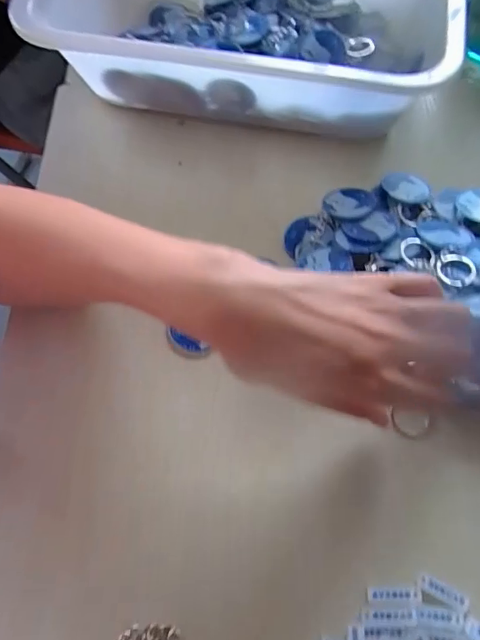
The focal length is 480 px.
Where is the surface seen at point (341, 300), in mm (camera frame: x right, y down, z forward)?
(52, -10, 242)

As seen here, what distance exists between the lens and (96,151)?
0.494m

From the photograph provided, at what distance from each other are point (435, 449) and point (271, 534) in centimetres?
11.0

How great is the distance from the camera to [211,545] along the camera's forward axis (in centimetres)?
27.9

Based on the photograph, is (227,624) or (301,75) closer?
(227,624)

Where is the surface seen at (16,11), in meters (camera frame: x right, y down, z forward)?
(-0.163, -0.227, 0.364)

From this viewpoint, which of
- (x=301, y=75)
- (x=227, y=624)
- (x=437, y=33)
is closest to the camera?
(x=227, y=624)

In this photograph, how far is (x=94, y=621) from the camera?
0.267 metres

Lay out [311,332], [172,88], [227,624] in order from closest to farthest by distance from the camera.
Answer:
1. [311,332]
2. [227,624]
3. [172,88]

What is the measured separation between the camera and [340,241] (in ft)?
1.114

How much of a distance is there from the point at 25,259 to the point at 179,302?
0.111 m

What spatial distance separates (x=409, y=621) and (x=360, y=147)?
1.134 feet

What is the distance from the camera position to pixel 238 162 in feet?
1.505

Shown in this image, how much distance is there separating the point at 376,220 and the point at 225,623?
272 millimetres

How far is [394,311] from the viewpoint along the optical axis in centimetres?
24.5

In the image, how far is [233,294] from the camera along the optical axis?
0.232 m

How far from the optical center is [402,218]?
0.354 metres

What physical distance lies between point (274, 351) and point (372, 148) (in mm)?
256

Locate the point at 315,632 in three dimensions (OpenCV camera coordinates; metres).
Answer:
(0.040, 0.163, 0.252)

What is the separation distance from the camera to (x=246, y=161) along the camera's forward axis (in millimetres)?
454

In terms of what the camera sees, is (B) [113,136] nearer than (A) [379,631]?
No

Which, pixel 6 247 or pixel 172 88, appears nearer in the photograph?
pixel 6 247

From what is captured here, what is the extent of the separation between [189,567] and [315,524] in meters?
0.075
